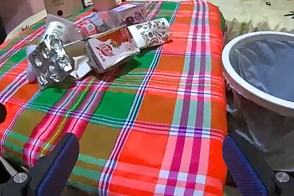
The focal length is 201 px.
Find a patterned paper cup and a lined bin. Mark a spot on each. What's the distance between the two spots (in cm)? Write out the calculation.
Patterned paper cup: pixel (151, 31), depth: about 34.7 cm
Lined bin: pixel (286, 75), depth: about 35.6 cm
Offset across the image: about 29.9 cm
Depth offset = 35.6 - 34.7 = 0.9 cm
Total distance = sqrt(offset across the image^2 + depth offset^2) = sqrt(29.9^2 + 0.9^2) = 29.9 cm
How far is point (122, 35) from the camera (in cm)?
30.2
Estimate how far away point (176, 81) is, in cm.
27.7
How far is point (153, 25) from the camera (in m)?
0.350
